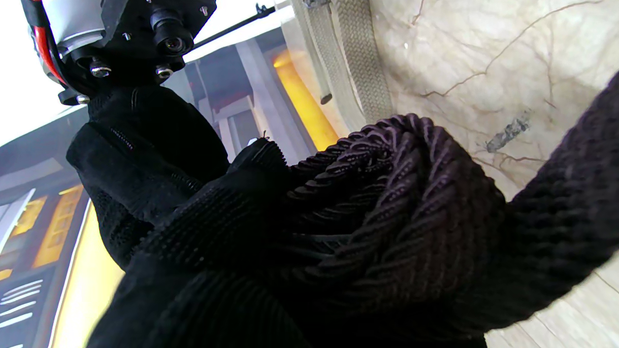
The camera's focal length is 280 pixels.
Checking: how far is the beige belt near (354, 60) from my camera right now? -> 29.3 cm.
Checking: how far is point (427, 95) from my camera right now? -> 24.1 cm.
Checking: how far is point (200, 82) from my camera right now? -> 90.4 cm.
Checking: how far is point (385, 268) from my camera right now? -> 7.1 cm.
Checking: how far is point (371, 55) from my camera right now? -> 29.4 cm.
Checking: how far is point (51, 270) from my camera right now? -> 54.8 cm.
